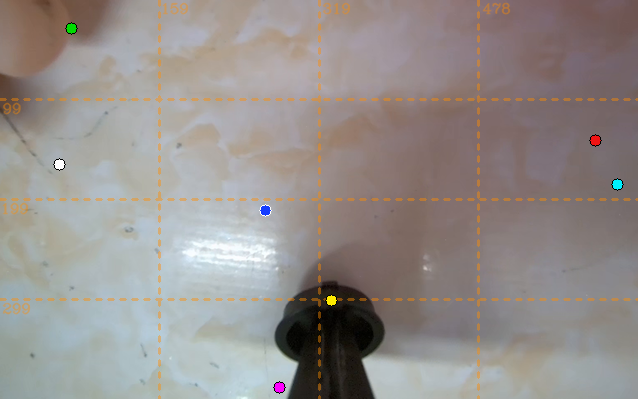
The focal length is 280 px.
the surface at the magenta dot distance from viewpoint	12.1 cm
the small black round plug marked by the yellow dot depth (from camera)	9.8 cm
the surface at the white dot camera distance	10.4 cm
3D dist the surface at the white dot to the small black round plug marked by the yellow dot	10.8 cm
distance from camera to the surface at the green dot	9.0 cm
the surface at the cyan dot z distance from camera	8.8 cm
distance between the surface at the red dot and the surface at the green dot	17.3 cm
